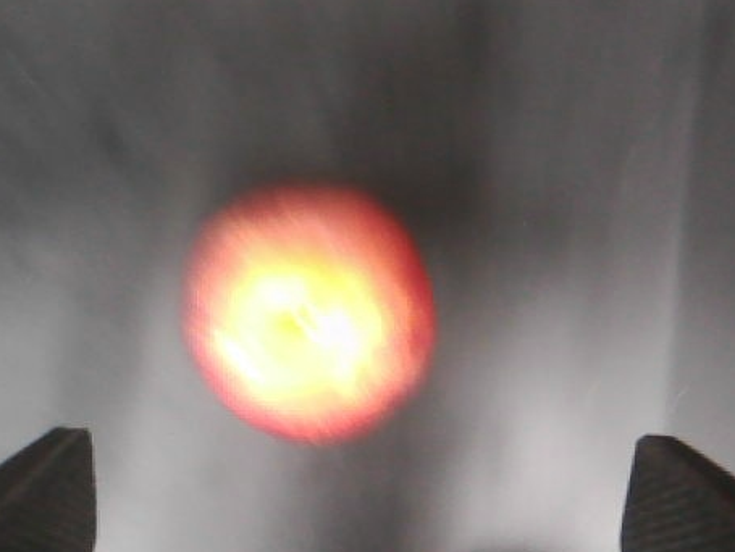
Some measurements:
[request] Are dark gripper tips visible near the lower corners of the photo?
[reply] Yes, a dark gripper tip is visible near each lower corner.
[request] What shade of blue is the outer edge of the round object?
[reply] The outer edge of the round object is not blue; it is red.
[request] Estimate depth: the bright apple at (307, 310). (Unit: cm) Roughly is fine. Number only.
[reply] 20
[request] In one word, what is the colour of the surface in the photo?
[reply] Grey
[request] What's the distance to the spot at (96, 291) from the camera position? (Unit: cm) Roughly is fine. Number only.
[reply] 27
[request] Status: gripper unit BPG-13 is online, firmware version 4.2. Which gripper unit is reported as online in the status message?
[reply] The gripper unit reported as online is BPG-13.
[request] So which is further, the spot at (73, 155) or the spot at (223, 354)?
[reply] spot at (73, 155)
